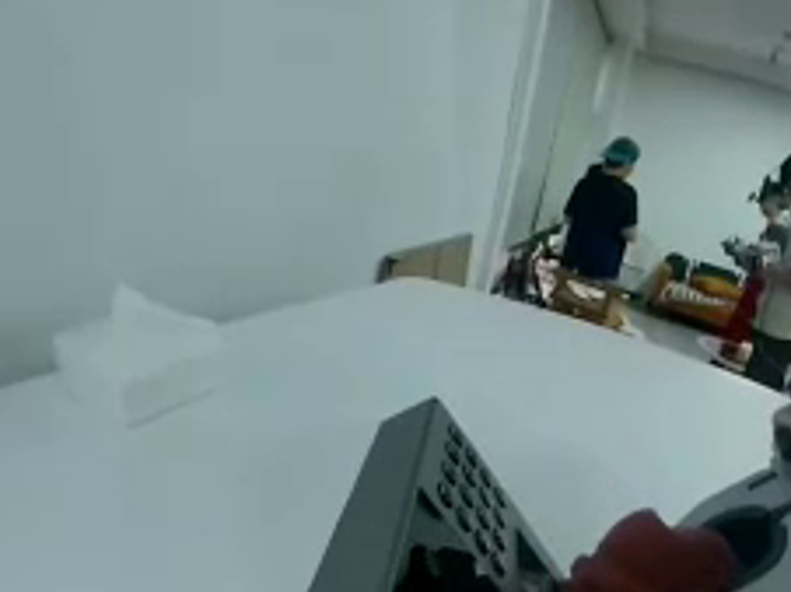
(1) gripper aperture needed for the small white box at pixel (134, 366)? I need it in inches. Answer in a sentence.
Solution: From the image, the width of the small white box at pixel (134, 366) is estimated at 4.7 in.
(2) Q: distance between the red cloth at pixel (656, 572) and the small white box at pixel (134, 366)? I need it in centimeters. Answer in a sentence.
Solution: The segment joining the red cloth at pixel (656, 572) and the small white box at pixel (134, 366) has a length of 32.9 cm.
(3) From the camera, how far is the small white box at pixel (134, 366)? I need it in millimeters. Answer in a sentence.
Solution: The estimated depth of the small white box at pixel (134, 366) from the camera is 351 mm.
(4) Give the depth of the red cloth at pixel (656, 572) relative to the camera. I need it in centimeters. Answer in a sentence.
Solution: The red cloth at pixel (656, 572) has a depth from the camera of 19.1 cm.
